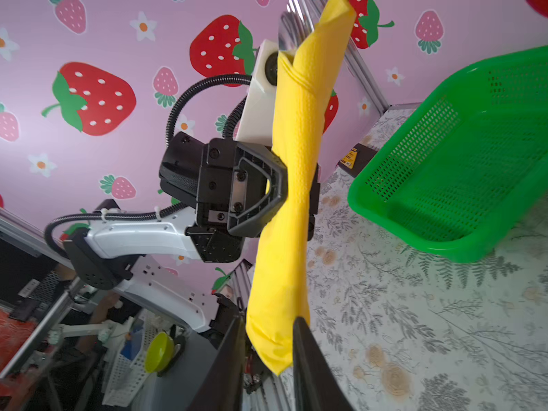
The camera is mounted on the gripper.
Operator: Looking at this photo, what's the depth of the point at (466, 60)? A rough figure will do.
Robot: The camera is 52 cm from the point at (466, 60).
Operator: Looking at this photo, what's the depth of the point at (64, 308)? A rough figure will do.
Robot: The camera is 77 cm from the point at (64, 308).
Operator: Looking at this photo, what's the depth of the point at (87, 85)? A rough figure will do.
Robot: The camera is 58 cm from the point at (87, 85).
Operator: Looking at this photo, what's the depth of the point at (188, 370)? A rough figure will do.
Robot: The camera is 69 cm from the point at (188, 370).
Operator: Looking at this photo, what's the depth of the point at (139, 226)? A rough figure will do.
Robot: The camera is 32 cm from the point at (139, 226).
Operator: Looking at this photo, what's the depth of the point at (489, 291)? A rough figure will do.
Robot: The camera is 33 cm from the point at (489, 291).
